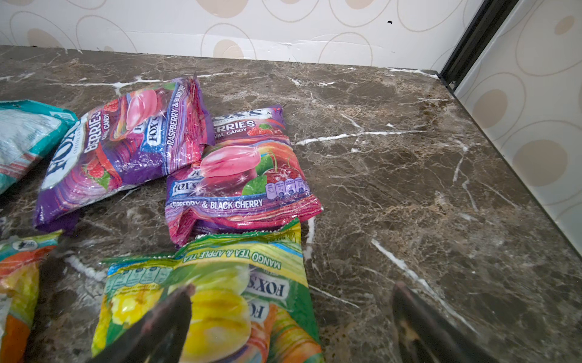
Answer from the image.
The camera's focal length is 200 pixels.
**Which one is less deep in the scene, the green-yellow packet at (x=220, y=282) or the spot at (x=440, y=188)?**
The green-yellow packet

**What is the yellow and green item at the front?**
It is a packet of Fox's candy in mango tea and apple tea flavours.

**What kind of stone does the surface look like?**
Marble

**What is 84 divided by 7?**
It is 12

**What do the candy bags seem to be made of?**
Shiny plastic film

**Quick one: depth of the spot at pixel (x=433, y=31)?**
Roughly 35.5 centimeters

